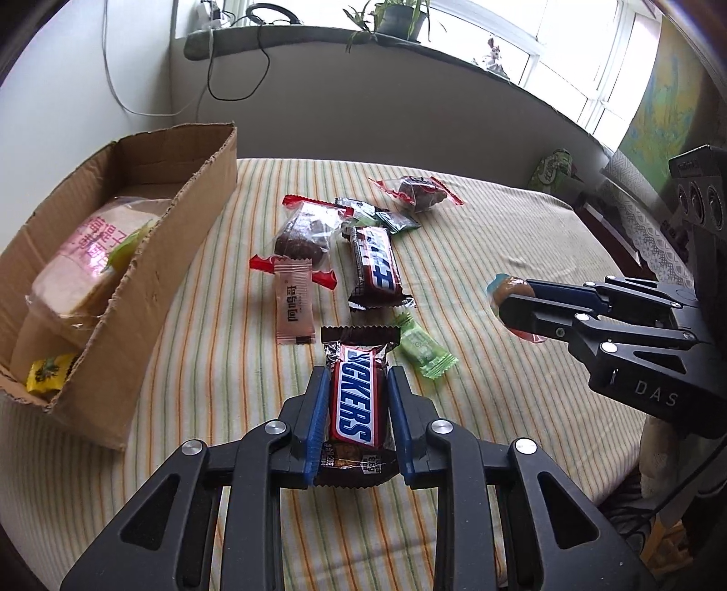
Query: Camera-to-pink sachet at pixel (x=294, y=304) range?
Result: 0.154 m.
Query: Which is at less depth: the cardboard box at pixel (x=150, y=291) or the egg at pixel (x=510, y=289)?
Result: The cardboard box.
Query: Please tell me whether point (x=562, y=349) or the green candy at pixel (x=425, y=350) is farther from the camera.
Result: Point (x=562, y=349).
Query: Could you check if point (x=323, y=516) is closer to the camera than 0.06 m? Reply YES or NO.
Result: NO.
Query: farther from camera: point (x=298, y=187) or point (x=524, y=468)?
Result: Point (x=298, y=187).
